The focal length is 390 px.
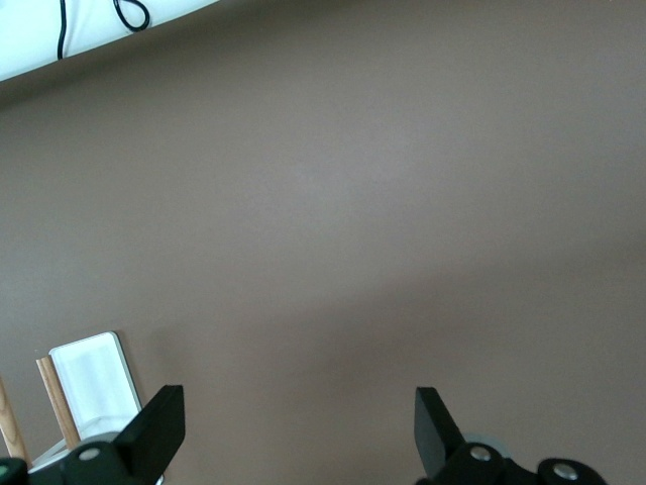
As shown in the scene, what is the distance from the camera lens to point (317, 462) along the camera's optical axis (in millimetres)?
548

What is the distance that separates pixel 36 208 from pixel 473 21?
2.175 feet

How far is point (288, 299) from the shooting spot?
1.773ft

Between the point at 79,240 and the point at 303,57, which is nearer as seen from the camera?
the point at 303,57

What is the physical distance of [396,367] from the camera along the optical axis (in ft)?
1.738

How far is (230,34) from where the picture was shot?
530 mm

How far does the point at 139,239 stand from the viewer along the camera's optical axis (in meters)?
0.558

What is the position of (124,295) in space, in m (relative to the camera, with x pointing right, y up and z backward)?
(-0.293, -0.071, -0.565)

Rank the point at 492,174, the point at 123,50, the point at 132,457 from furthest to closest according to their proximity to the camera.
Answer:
the point at 123,50
the point at 492,174
the point at 132,457

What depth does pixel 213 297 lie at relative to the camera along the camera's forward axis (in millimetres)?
551

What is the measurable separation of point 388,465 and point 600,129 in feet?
1.710

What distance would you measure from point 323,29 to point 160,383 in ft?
1.785

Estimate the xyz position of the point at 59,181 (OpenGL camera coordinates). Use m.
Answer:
(-0.391, 0.096, -0.567)

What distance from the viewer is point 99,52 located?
21.67 inches

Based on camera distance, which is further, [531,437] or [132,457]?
[531,437]

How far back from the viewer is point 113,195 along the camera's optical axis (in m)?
0.559

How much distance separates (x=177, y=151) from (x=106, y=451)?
0.502 m
